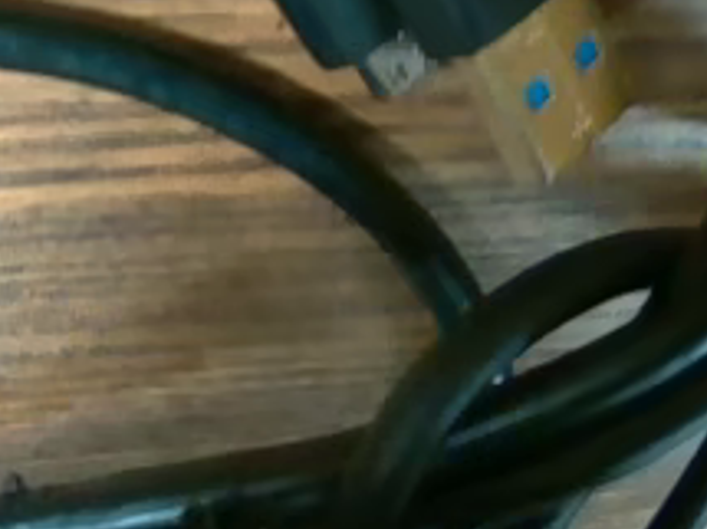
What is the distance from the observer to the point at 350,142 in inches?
4.11

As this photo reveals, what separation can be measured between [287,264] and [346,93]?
0.019 metres

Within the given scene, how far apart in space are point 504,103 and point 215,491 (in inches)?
2.00

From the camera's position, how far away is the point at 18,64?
0.297 ft

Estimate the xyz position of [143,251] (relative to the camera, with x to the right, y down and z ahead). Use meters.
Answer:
(-0.021, -0.001, 0.105)

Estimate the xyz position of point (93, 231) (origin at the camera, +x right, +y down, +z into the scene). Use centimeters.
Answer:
(-2.5, -0.3, 10.3)

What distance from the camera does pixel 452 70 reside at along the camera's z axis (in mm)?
102

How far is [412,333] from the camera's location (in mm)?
118

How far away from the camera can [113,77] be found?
0.093 metres

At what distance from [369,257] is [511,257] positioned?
16 millimetres

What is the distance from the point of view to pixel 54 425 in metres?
0.114

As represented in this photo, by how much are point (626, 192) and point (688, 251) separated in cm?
1.7

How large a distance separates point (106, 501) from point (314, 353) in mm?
27

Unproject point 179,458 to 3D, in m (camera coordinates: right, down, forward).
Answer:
(-0.020, 0.022, 0.120)

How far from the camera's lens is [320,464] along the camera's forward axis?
0.379ft

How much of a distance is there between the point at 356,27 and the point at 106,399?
50 mm

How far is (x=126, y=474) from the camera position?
0.389 ft

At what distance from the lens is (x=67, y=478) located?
11.8 centimetres
